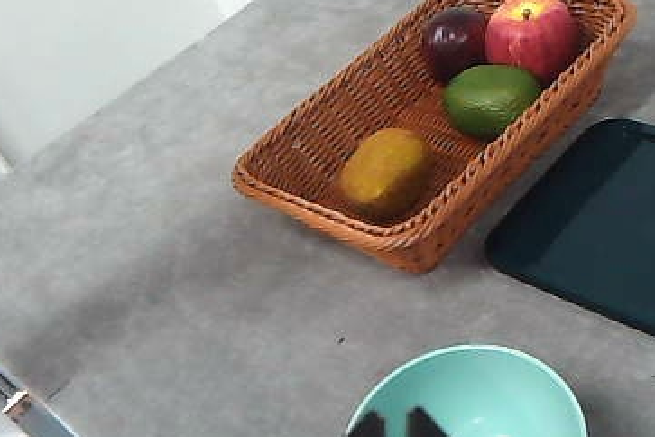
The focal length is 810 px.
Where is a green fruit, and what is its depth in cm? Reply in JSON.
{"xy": [488, 98], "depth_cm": 58.6}
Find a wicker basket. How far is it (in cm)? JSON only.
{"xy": [387, 89], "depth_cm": 67.5}
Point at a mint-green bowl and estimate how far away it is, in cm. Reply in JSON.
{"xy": [511, 414], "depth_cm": 42.4}
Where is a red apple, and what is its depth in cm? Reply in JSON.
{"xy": [531, 35], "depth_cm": 59.8}
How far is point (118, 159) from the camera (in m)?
0.79
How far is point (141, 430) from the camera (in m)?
0.53
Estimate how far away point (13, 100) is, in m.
1.45
